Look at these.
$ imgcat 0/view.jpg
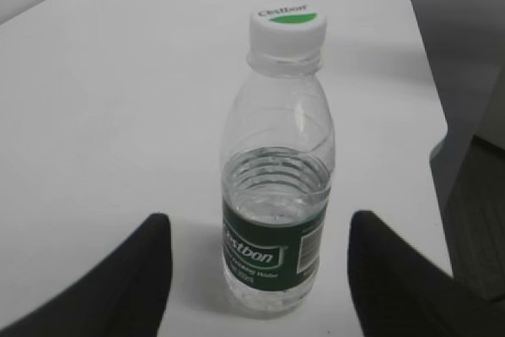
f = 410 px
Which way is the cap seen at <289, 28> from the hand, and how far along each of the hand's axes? right by 1 cm, up by 5 cm and forward by 6 cm
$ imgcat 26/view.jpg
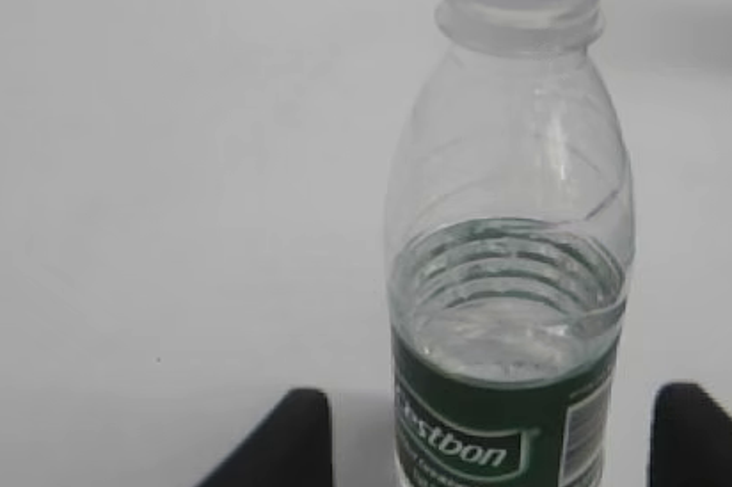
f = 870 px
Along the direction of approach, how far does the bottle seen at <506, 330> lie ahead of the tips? 7 cm
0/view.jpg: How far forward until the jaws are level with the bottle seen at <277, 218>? 7 cm
